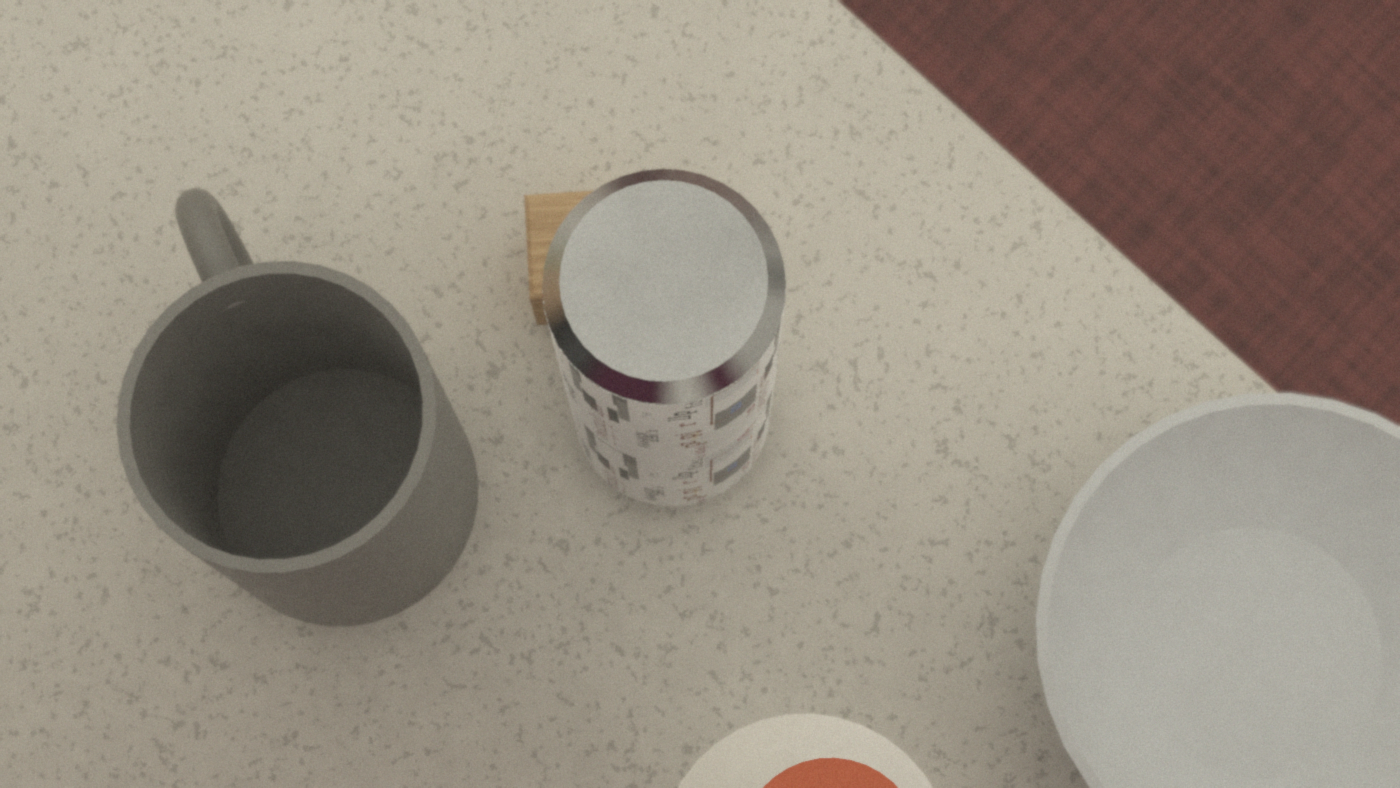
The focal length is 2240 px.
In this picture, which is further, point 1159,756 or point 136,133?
point 136,133

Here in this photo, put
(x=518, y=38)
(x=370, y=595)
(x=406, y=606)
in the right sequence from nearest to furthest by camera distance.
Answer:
1. (x=370, y=595)
2. (x=406, y=606)
3. (x=518, y=38)

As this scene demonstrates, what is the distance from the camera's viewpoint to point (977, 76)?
1.354 meters

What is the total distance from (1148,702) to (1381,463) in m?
0.087

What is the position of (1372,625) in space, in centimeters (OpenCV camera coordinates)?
(17.9, 6.2, 59.6)

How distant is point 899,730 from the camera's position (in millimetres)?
594

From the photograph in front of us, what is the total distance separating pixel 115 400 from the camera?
24.19 inches

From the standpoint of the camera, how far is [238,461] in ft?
1.989

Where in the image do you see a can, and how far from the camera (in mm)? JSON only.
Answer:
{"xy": [667, 332], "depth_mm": 480}

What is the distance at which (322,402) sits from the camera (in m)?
0.610

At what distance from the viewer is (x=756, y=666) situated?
1.961 feet

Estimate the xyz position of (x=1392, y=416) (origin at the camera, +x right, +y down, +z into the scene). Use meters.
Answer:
(0.404, 0.013, 1.307)

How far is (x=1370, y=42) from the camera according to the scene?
1.359 m

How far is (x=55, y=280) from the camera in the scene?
0.622 metres

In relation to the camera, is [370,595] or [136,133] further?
[136,133]

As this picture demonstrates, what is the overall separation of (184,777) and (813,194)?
233 mm

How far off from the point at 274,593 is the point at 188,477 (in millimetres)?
48

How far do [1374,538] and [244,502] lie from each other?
0.302 meters
